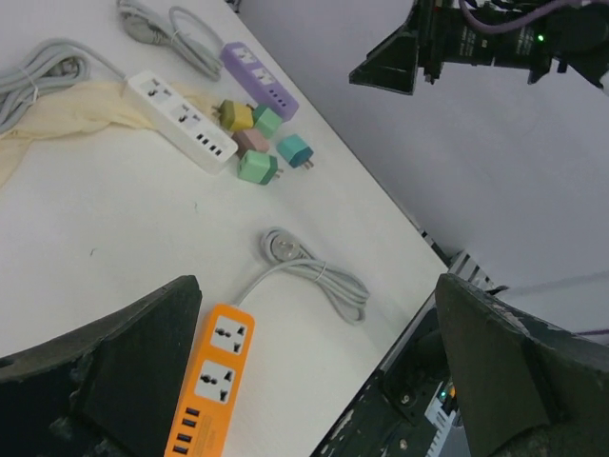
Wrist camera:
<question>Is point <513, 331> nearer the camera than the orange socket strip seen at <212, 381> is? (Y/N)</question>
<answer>Y</answer>
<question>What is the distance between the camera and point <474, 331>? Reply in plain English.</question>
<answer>The camera sees point <474, 331> at a depth of 109 millimetres.</answer>
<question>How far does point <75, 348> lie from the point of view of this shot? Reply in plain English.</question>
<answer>The scene depth at point <75, 348> is 84 millimetres.</answer>
